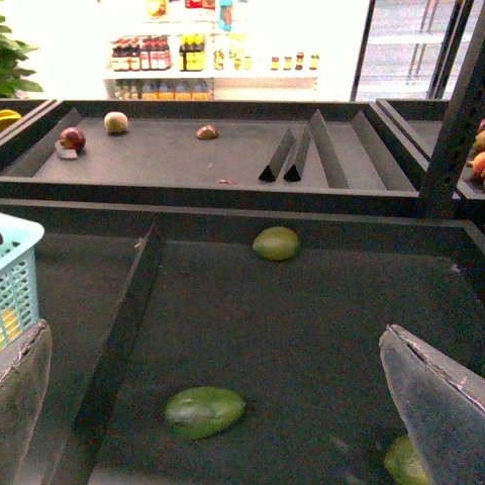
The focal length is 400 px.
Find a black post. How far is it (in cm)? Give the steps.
Position in the image: (482, 65)
Endpoints: (449, 104), (484, 115)
Span in pixels = sqrt((484 - 449)**2 + (115 - 104)**2) = 37 px
Actual span ~ 6.4 cm
Depth = focal length * actual span / span in pixels = 400 * 6.4 / 37 = 69.2 cm
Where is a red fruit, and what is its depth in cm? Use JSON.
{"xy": [72, 138], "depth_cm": 132.0}
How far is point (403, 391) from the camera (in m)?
0.091
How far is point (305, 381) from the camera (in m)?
0.577
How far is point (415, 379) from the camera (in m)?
0.087
